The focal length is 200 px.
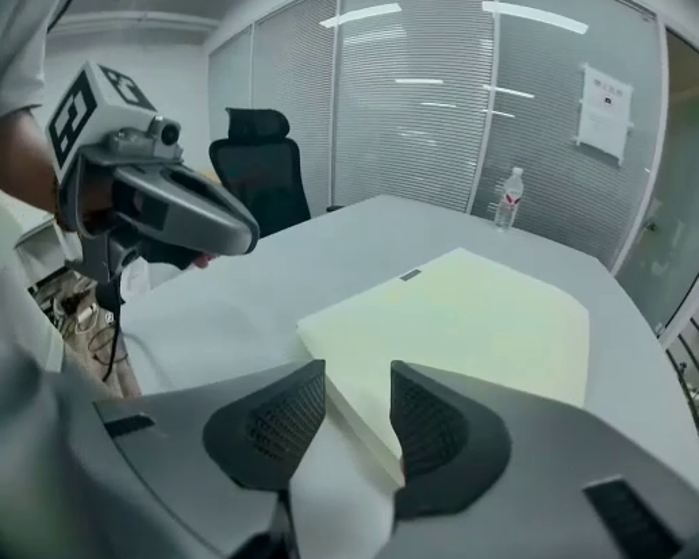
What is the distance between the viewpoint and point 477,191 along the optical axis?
1.04 meters

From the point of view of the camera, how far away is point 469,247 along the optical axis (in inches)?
18.73

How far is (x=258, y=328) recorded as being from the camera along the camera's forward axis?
0.25 meters

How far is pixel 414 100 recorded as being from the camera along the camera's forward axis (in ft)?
3.14

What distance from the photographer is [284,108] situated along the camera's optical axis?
4.690 feet

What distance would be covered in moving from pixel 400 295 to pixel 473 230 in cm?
52.0

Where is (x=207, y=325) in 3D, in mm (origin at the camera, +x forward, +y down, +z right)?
(248, 64, -193)

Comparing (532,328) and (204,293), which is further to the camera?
(204,293)

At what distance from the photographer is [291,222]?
1.07 m

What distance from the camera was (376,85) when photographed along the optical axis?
1.01 meters

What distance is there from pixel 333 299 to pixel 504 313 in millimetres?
228

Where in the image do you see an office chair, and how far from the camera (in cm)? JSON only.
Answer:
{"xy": [258, 146], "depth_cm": 78.6}

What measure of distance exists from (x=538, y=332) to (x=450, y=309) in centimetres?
10.8

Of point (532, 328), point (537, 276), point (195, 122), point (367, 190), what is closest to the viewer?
point (532, 328)

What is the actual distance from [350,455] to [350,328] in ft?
0.36

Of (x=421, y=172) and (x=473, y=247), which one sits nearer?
(x=473, y=247)

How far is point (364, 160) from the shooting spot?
134.0cm

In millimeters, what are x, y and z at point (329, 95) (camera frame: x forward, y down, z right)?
(1191, -1361, -166)

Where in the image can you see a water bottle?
(509, 200)
